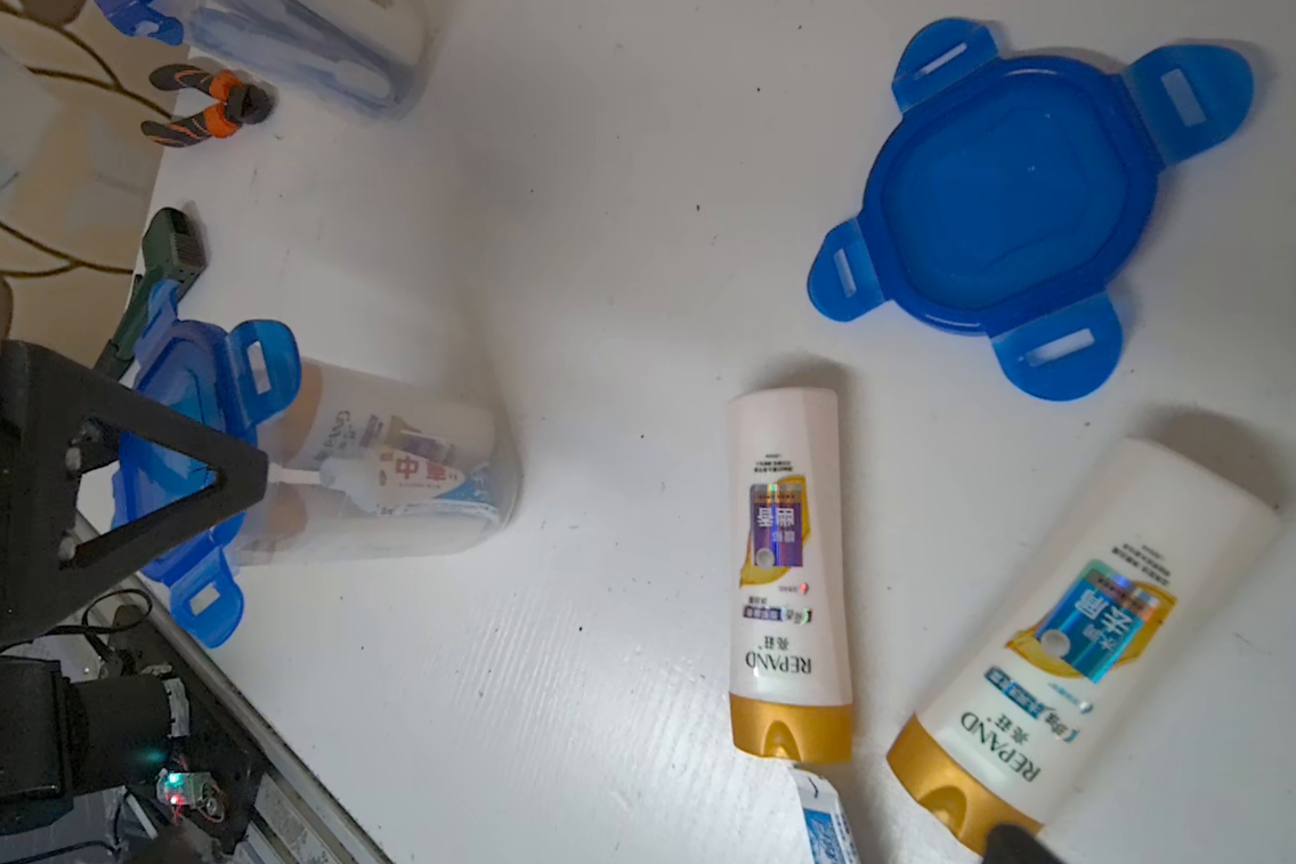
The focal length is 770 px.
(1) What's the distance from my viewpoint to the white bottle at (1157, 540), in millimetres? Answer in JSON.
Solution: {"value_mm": 201}
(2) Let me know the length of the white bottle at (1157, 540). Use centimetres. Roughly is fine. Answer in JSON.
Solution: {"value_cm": 11}
